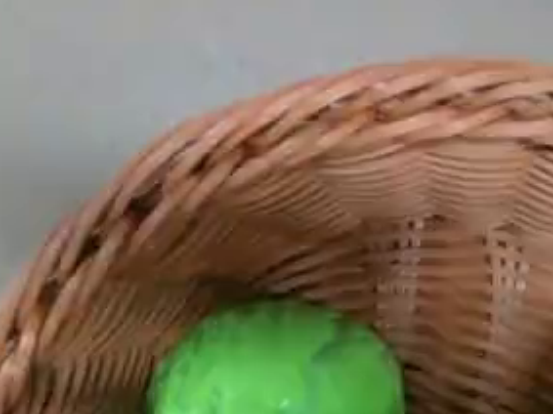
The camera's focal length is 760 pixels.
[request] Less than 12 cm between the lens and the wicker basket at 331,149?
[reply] no
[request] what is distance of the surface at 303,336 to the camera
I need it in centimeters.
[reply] ~16.4 cm
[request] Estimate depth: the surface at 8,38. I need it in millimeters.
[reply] ~231 mm
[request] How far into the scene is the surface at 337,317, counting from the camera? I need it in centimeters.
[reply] ~17.6 cm
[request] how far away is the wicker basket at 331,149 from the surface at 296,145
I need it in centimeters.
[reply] ~0.8 cm
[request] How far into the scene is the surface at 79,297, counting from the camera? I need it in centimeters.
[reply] ~16.5 cm
